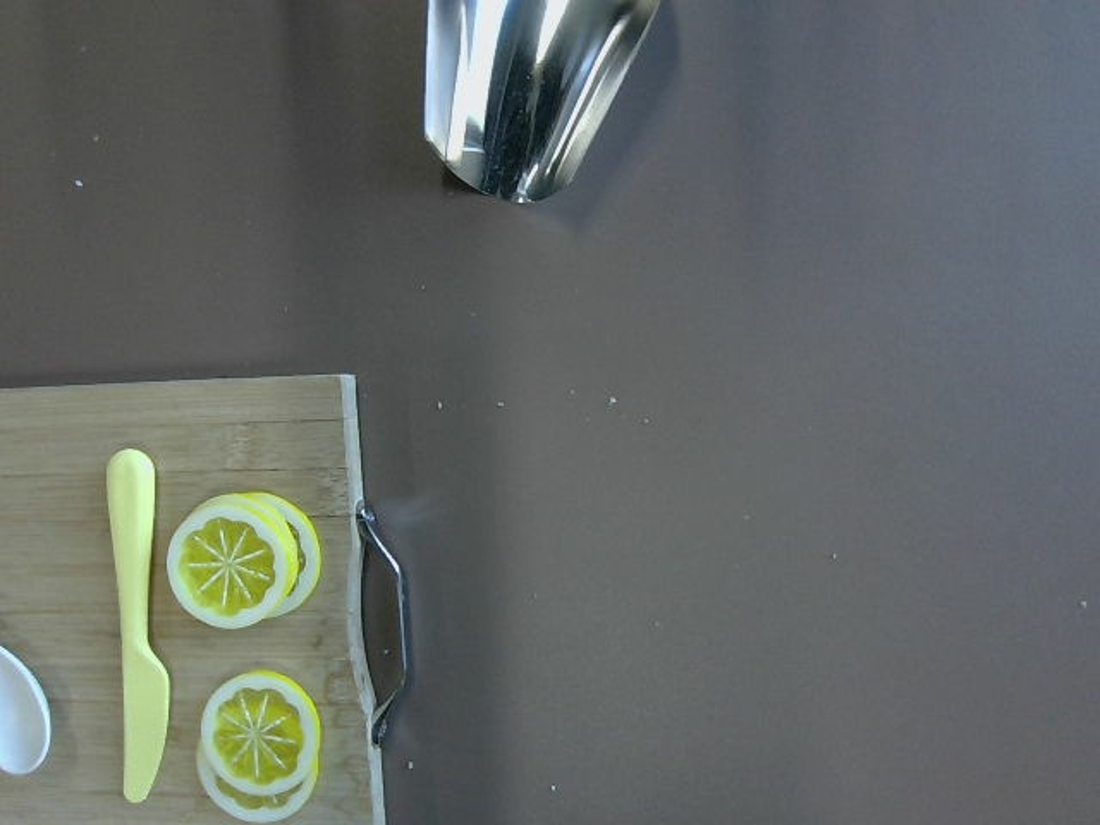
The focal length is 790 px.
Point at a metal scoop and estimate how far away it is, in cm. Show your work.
Pixel: (531, 88)
Edges: (423, 101), (612, 101)
Size in the image = 612 - 423 = 189 px
Physical size ≈ 8.1 cm
Depth = focal length * physical size / size in the image = 790 * 8.1 / 189 = 33.9 cm
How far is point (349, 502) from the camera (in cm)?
36.8
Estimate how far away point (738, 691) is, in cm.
37.2
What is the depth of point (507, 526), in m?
0.38
